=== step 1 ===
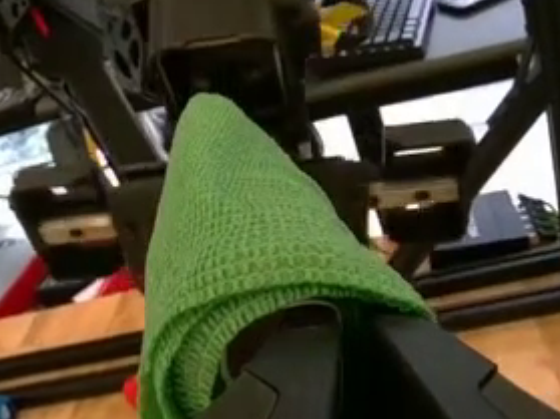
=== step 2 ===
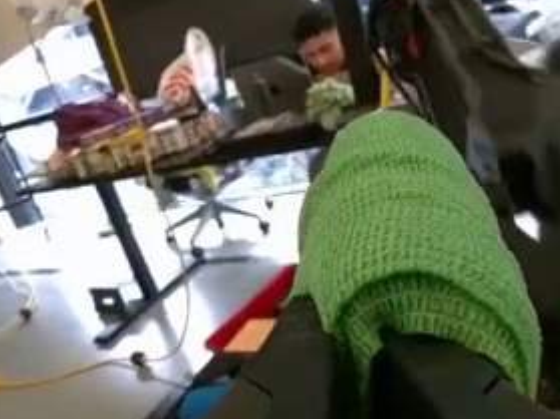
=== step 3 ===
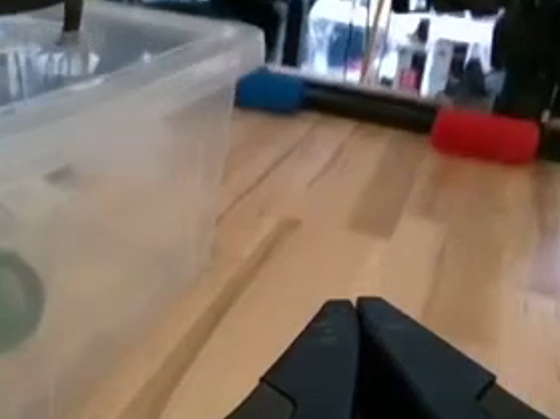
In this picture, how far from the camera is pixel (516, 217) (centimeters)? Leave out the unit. 52.2
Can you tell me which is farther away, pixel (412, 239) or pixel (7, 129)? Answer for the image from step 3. pixel (412, 239)
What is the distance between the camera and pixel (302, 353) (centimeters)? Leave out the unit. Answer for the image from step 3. 8.2
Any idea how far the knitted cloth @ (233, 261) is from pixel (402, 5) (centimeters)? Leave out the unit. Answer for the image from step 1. 98.4
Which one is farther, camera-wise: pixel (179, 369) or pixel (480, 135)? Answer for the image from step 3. pixel (480, 135)
